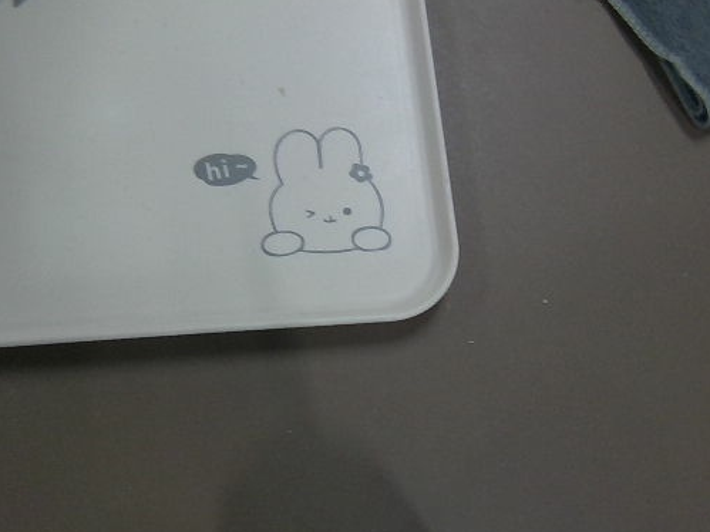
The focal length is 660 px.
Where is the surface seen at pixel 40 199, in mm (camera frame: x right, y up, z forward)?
(-140, 29, 303)

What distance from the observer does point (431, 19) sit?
1.141 ft

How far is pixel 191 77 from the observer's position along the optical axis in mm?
326

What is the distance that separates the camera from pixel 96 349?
0.287 m

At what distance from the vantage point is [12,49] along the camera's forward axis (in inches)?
12.68

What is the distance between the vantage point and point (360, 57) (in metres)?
0.337

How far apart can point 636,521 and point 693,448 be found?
0.044m

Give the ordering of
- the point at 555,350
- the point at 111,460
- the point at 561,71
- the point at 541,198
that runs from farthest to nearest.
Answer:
the point at 561,71, the point at 541,198, the point at 555,350, the point at 111,460

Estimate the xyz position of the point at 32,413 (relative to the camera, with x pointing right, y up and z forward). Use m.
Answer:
(-0.134, -0.061, 0.277)

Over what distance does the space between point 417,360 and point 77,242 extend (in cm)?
16.0

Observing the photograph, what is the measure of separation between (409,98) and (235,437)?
0.596ft

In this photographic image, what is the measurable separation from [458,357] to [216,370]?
0.354 ft

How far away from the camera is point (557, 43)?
351 mm

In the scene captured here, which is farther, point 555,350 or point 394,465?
point 555,350

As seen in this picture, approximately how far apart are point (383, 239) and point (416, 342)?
0.050m

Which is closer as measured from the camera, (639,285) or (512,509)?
(512,509)

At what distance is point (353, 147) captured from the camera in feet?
1.059

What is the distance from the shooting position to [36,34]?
1.067ft

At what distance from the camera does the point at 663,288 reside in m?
0.317

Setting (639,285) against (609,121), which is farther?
(609,121)

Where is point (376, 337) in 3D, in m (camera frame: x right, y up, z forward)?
(0.010, -0.033, 0.298)

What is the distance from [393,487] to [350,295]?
0.087 meters

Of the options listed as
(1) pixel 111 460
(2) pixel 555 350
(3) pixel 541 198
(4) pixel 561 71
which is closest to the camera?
(1) pixel 111 460
